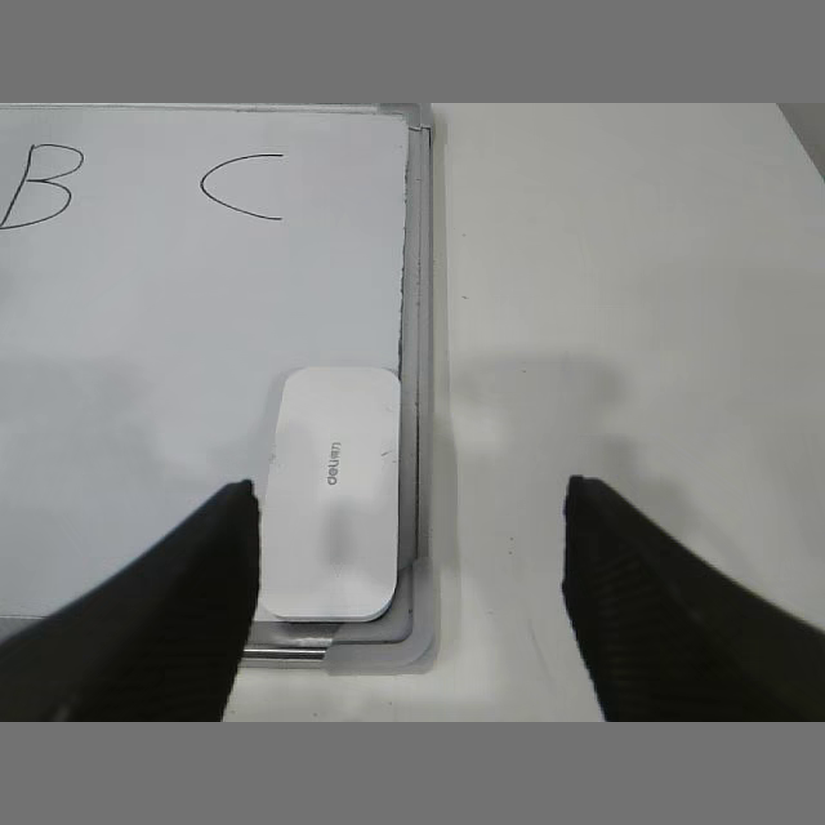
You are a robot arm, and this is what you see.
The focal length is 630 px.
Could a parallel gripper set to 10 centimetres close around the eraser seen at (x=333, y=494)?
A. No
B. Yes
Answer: B. Yes
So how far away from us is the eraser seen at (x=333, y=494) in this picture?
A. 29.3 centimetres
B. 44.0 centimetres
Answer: A. 29.3 centimetres
